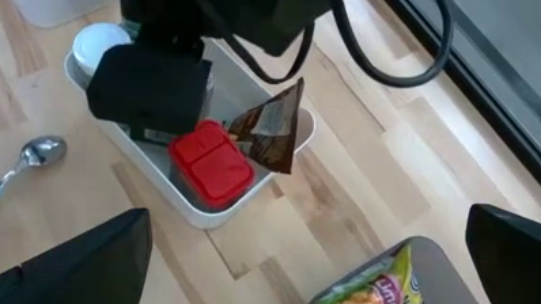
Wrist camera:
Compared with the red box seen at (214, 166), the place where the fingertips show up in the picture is lower.
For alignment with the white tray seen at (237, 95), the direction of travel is left.
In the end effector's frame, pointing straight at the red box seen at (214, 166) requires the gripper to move down.
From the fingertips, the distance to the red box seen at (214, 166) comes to 0.247m.
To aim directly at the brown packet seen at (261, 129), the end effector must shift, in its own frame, down.
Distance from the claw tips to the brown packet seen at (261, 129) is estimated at 0.296m.
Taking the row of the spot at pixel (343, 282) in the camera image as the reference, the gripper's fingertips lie above it.
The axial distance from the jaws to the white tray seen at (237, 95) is 0.358m.
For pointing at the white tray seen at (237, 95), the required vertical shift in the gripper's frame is down.
